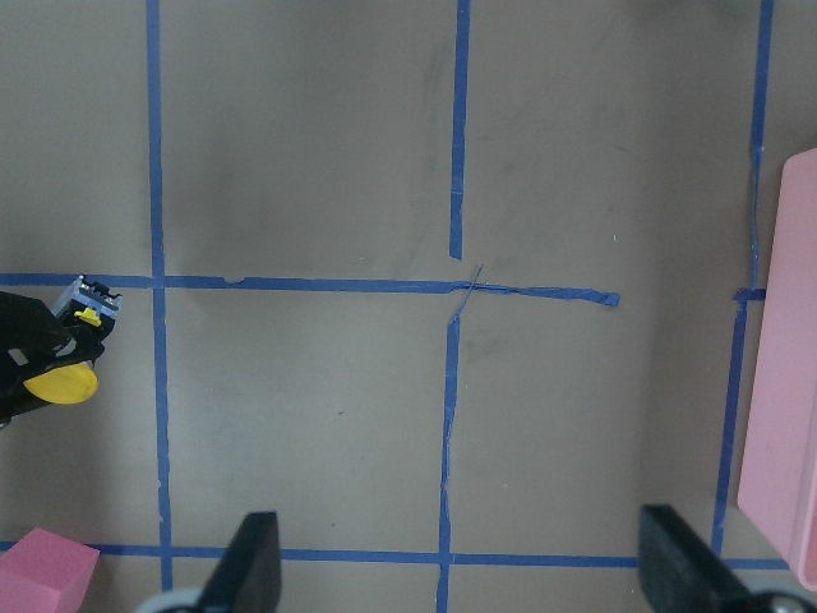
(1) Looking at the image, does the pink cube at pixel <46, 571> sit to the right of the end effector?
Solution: no
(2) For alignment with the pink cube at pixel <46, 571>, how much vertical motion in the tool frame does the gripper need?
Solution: Shift 17.9 cm down to line up.
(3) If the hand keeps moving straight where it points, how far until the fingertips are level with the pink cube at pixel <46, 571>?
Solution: Roughly 28.2 cm.
